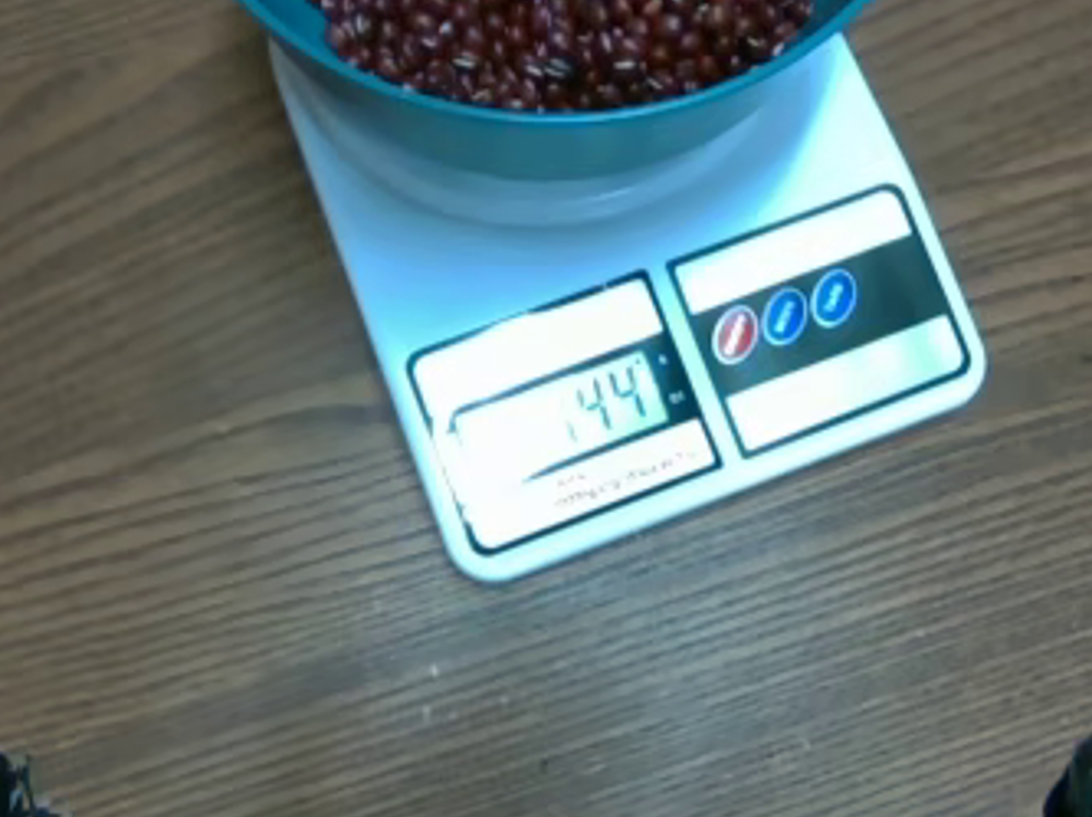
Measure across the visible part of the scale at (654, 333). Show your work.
Actual span ≈ 15.0 cm
Opposite edges: (370, 325), (886, 131)
Span in the image = √((886 − 370)² + (325 − 131)²) = 551 px
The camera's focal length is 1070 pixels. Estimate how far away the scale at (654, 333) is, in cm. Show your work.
Depth = focal length × actual span ÷ span in the image = 1070 × 15.0 ÷ 551 = 29.1 cm
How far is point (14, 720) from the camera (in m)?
0.275
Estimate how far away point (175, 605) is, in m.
0.282
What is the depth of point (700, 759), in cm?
27.5
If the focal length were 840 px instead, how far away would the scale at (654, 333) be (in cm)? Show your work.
Depth = focal length × actual span ÷ span in the image = 840 × 15.0 ÷ 551 = 22.9 cm
